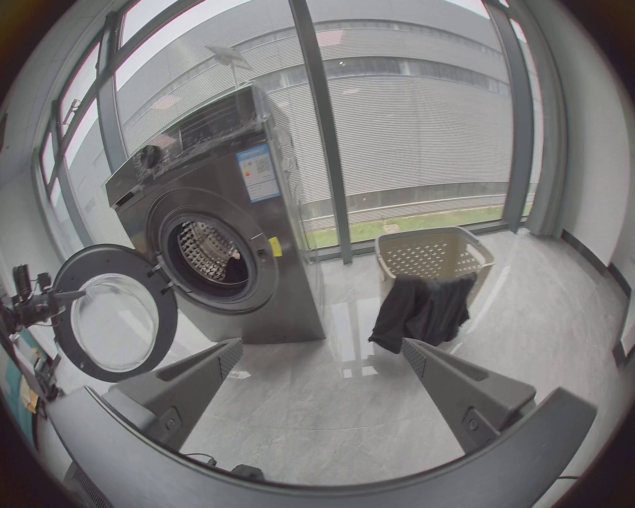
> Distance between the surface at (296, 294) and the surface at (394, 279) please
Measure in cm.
28.8
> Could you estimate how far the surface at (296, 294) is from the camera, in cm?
51.8
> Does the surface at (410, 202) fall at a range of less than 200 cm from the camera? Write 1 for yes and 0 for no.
1
